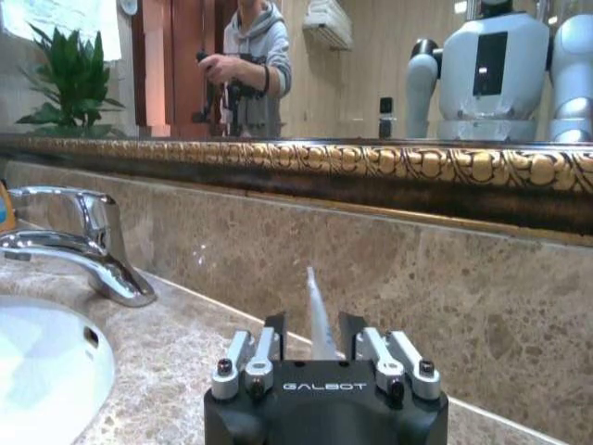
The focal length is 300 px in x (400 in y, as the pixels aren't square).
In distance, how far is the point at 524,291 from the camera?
24.6 cm

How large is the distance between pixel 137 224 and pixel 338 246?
0.400m

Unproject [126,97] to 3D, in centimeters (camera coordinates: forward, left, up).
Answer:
(148.0, 84.2, 47.9)

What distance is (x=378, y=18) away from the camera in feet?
6.819

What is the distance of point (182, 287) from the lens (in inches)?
19.34

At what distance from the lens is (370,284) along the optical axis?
0.319 m

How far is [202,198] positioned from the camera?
1.466 ft

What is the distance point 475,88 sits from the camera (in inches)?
31.47

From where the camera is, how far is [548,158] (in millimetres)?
222

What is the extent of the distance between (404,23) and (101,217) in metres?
2.108

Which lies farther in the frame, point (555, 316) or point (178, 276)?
point (178, 276)

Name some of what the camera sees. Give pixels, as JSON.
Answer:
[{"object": "thin clear vial", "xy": [316, 301]}]

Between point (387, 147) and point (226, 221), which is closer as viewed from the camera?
point (387, 147)

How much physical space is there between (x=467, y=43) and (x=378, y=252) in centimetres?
73.7

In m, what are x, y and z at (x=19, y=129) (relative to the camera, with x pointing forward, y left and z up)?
(0.966, 0.889, 0.236)

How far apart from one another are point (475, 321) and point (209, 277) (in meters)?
0.345

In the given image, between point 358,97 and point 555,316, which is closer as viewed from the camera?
point 555,316

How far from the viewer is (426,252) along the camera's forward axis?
285 millimetres
